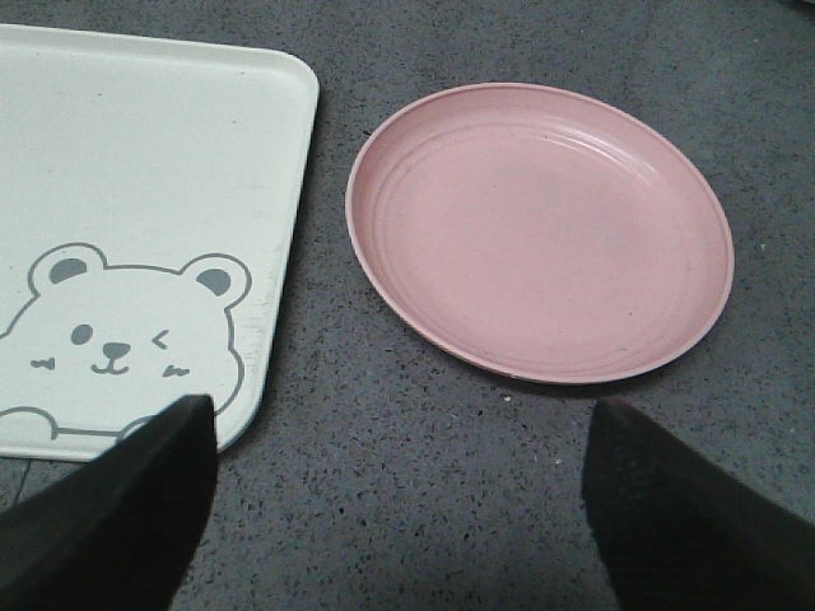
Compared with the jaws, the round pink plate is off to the right.
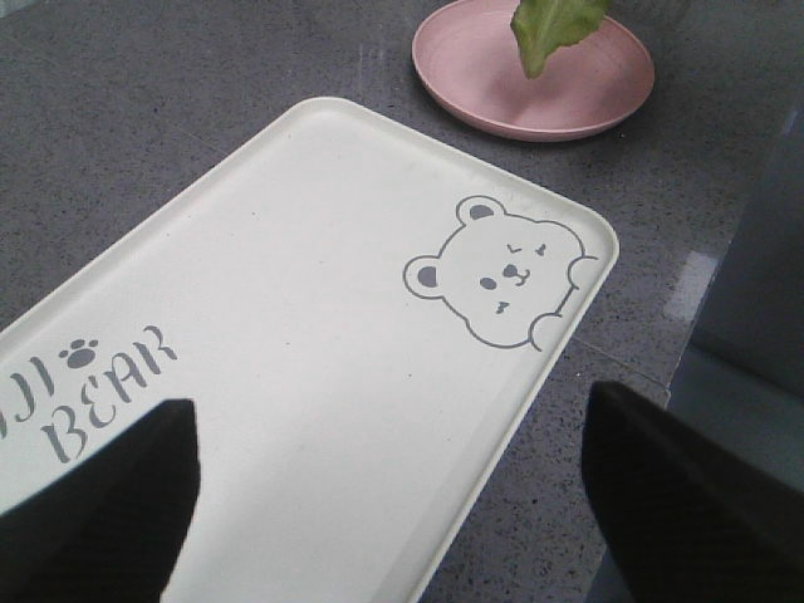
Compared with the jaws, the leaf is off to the right.
